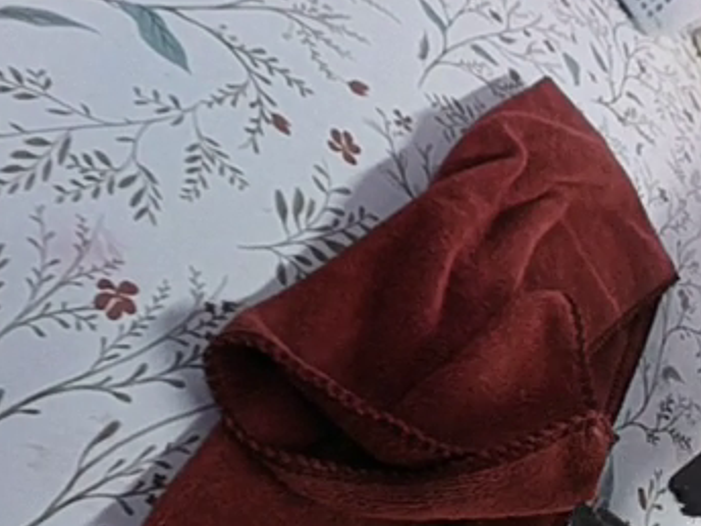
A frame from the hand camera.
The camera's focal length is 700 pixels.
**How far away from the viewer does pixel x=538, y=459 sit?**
Around 0.187 m

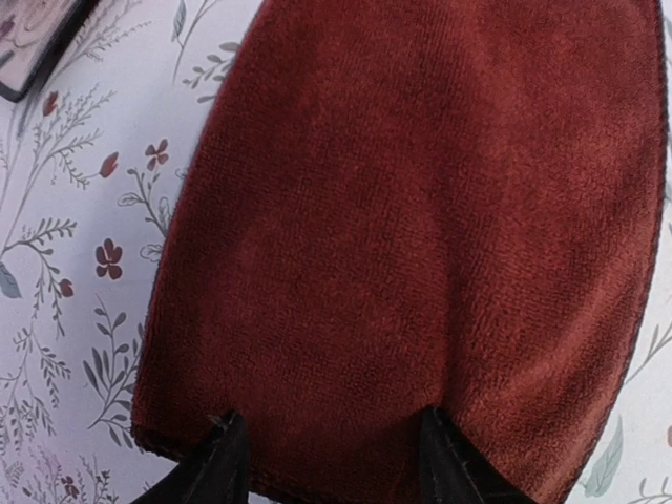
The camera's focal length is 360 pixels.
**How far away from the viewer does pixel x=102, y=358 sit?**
Around 0.119 m

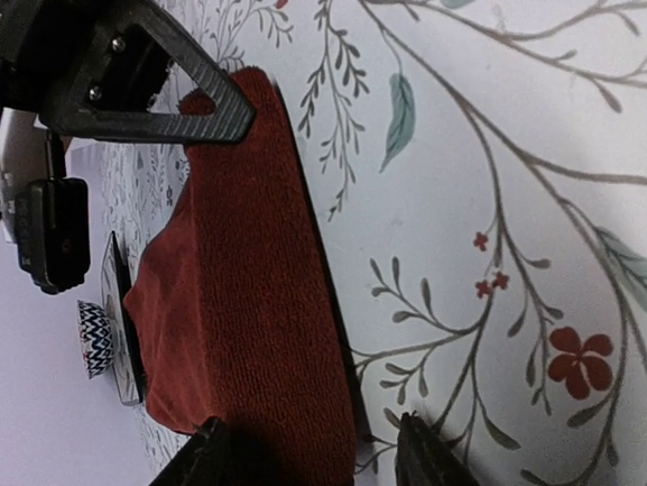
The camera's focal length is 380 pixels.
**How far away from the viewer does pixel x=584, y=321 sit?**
Around 0.065 m

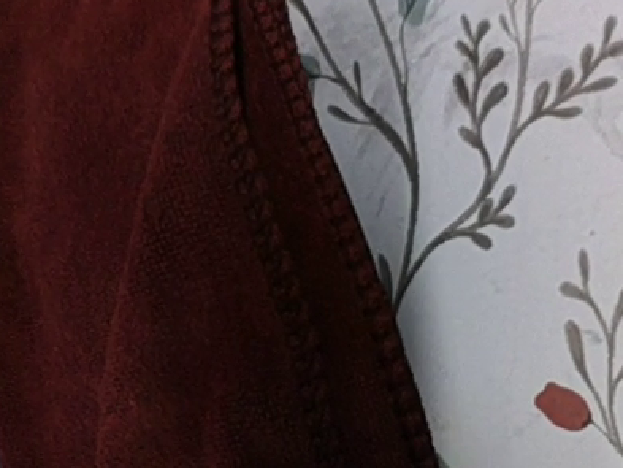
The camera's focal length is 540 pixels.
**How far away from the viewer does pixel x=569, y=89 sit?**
Around 0.091 m

